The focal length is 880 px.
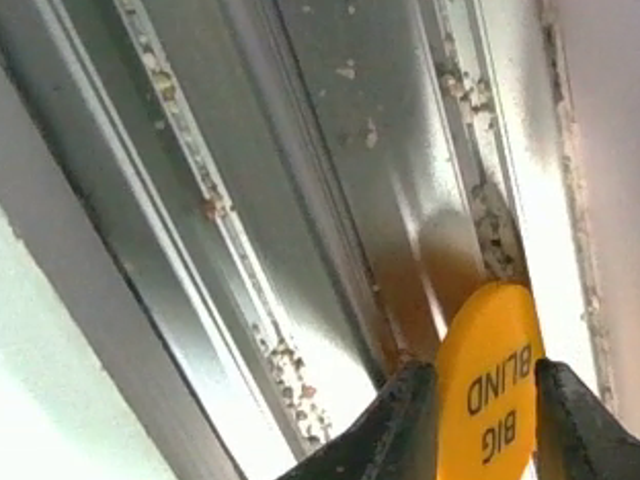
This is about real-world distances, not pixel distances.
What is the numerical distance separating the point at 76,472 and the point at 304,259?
4.3 cm

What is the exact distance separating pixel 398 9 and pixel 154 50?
0.042 metres

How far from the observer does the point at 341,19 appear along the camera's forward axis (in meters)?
0.140

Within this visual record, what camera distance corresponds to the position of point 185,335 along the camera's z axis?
0.136m

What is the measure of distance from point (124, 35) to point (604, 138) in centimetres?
8.1

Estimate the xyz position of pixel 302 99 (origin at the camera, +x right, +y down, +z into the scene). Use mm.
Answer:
(-2, -22, 144)

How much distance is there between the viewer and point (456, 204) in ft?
0.531

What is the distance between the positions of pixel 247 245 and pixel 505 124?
52mm

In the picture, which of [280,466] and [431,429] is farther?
[280,466]

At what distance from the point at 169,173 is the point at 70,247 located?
0.75 inches

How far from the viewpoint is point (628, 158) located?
0.148 metres

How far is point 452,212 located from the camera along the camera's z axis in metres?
0.162

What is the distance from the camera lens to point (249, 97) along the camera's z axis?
0.122 meters

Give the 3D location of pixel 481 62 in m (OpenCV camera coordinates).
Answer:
(0.028, -0.030, 0.149)

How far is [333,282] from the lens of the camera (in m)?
0.139

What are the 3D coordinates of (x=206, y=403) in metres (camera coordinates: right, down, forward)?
(-0.017, 0.026, 0.143)

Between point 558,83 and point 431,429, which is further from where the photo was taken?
point 558,83

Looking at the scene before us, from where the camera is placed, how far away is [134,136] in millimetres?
120

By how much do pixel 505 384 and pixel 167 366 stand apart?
6.6cm

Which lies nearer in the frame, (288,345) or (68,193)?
(68,193)

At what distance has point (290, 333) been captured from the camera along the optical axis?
14.4cm
